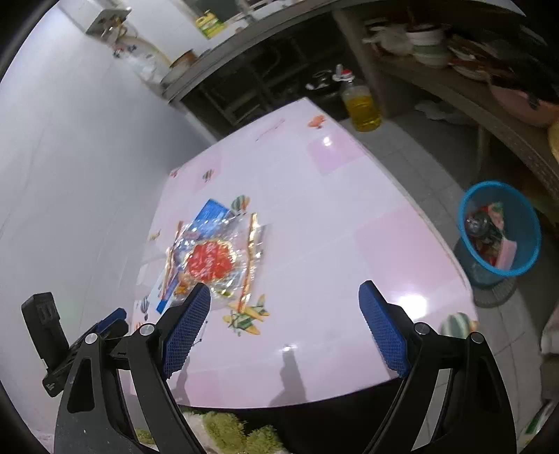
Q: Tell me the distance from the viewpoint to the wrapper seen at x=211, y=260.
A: It's roughly 281 millimeters from the lens.
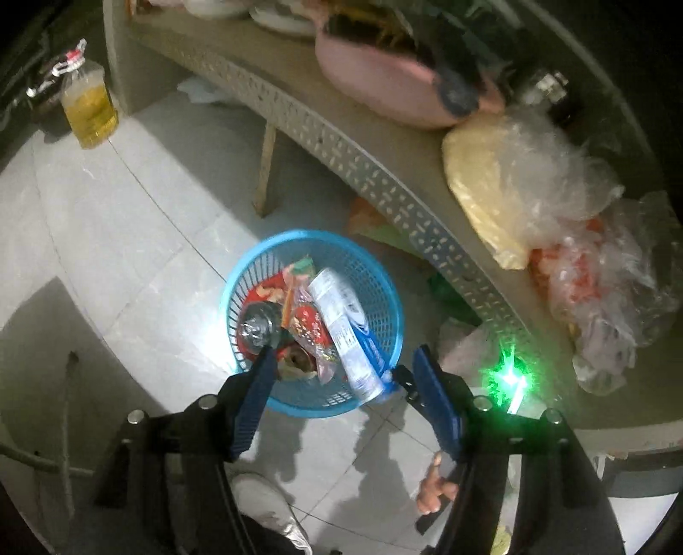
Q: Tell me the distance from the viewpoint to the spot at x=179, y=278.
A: It's roughly 471 millimeters from the lens.
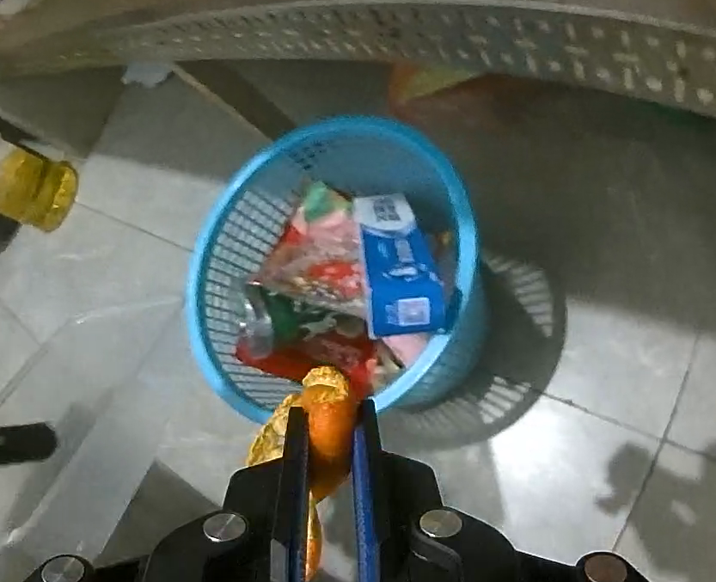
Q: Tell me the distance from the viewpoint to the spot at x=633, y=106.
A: It's roughly 517 millimeters from the lens.
